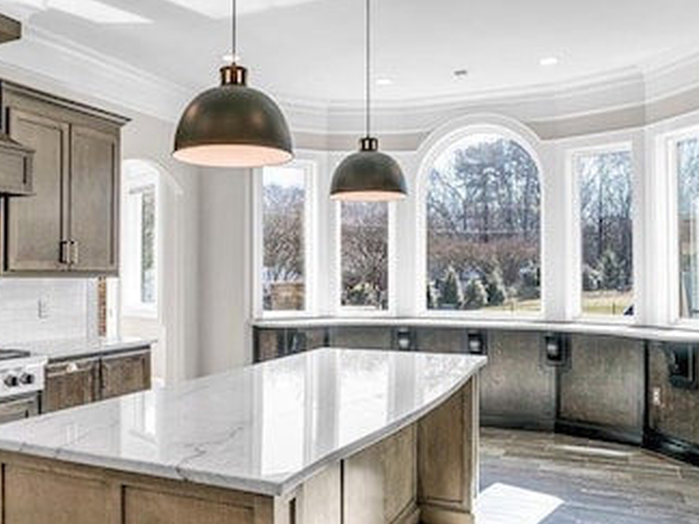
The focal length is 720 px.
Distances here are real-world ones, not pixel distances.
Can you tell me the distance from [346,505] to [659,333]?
3470 mm

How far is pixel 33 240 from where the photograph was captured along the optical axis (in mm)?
4204

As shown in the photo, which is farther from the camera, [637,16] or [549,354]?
[549,354]

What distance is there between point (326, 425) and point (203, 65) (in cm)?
402

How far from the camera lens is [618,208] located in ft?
20.5

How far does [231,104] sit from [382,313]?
15.2 ft

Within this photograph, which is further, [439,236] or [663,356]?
[439,236]

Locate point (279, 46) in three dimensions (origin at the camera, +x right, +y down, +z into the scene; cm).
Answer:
(-51, -153, 513)

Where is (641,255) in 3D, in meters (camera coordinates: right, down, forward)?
(2.28, -0.04, 5.92)

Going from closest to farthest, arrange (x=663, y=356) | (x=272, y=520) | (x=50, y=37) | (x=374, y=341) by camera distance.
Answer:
(x=272, y=520)
(x=50, y=37)
(x=663, y=356)
(x=374, y=341)

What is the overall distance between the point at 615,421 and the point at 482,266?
1781mm

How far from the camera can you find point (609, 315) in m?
6.24

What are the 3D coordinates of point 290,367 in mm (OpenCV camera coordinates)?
(-285, 499, 3350)

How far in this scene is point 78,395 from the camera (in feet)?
13.6

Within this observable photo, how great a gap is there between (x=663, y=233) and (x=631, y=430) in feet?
5.07

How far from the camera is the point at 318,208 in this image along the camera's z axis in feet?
22.7

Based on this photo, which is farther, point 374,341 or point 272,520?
point 374,341

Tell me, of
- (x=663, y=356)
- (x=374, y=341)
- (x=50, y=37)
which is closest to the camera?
(x=50, y=37)

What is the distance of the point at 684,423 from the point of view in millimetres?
5310

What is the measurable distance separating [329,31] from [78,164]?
73.8 inches

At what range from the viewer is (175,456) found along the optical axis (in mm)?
1763

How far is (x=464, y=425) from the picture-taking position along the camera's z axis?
3.77 m

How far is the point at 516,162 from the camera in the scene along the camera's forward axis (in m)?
6.71
